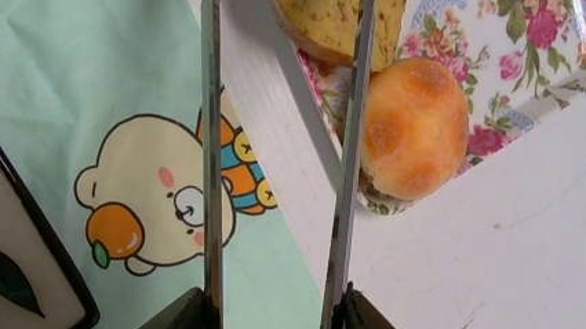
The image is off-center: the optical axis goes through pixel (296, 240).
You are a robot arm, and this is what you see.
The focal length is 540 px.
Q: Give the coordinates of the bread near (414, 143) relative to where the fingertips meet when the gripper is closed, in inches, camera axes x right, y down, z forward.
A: (2.4, -2.4, 4.0)
